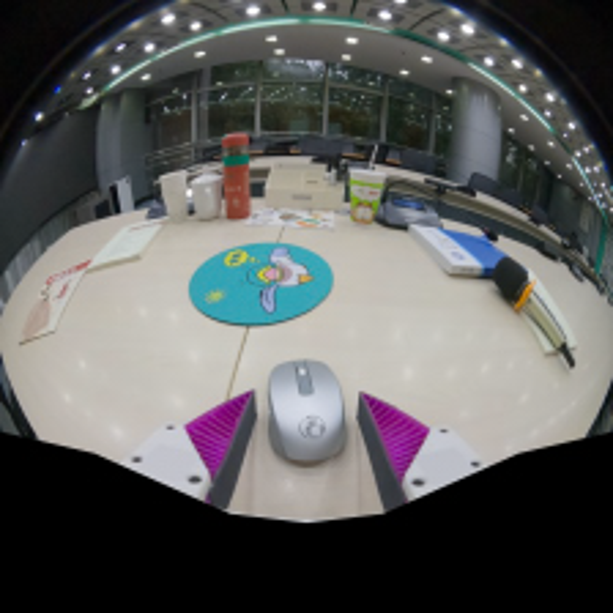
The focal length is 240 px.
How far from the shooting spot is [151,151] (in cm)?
360.1

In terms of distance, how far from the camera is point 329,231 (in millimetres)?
513

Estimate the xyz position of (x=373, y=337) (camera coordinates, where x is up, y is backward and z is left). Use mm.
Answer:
(-38, -272, -78)

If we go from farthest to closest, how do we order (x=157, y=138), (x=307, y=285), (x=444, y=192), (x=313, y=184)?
(x=157, y=138) → (x=444, y=192) → (x=313, y=184) → (x=307, y=285)

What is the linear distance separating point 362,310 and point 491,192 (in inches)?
150.13

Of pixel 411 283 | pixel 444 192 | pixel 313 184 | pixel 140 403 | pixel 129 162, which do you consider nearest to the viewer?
pixel 140 403

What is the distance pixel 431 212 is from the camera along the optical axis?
0.593m

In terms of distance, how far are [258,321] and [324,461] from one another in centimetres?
17.4

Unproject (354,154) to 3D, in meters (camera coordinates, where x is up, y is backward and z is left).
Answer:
(2.289, -3.055, -0.718)

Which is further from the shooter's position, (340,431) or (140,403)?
(140,403)

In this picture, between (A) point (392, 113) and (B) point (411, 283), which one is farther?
(A) point (392, 113)

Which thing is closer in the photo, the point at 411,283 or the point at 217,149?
the point at 411,283

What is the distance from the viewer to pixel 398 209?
1.860ft

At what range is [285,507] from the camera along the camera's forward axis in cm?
12.9

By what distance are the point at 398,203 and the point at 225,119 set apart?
5051mm

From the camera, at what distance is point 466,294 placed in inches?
13.93

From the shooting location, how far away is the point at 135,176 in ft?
11.248

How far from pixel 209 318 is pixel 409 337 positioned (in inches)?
9.81

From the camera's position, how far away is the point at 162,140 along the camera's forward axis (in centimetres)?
350.4

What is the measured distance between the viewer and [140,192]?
377.0 centimetres

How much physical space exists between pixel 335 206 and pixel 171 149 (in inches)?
204.69

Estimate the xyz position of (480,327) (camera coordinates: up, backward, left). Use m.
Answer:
(-0.032, -0.289, -0.260)

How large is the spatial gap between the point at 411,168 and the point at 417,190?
1.889 metres
